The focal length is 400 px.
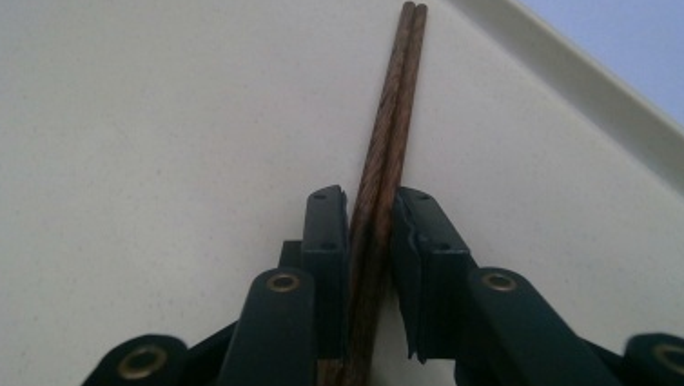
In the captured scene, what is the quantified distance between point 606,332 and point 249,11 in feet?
0.505

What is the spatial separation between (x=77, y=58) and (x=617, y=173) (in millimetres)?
185

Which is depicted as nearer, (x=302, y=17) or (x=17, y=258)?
(x=17, y=258)

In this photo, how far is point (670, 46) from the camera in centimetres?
14.8

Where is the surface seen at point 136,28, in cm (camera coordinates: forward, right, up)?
(14.4, -7.6, 6.1)

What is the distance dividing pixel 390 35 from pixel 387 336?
105 mm

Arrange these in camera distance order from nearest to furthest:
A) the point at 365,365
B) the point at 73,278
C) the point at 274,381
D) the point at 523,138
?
the point at 274,381
the point at 365,365
the point at 73,278
the point at 523,138

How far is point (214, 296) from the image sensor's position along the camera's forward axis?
0.105m

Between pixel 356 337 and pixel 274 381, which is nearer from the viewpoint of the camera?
pixel 274 381

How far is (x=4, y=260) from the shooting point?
4.22 inches

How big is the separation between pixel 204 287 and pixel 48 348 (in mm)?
41

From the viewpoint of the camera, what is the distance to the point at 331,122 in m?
0.128

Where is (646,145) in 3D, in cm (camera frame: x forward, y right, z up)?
(12.1, 9.3, 1.4)

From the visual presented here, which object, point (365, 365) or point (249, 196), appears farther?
point (249, 196)

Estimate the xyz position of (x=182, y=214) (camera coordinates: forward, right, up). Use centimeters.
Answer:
(11.4, -4.7, -0.6)

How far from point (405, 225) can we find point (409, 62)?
0.240 feet

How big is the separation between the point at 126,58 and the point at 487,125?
0.415 feet

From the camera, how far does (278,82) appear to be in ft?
0.439

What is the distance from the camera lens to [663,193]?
0.120 meters

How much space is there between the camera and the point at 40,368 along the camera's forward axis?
0.096 m

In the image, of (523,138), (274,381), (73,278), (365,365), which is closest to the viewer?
(274,381)

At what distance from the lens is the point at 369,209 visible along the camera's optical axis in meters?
0.099

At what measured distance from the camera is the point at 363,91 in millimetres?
133
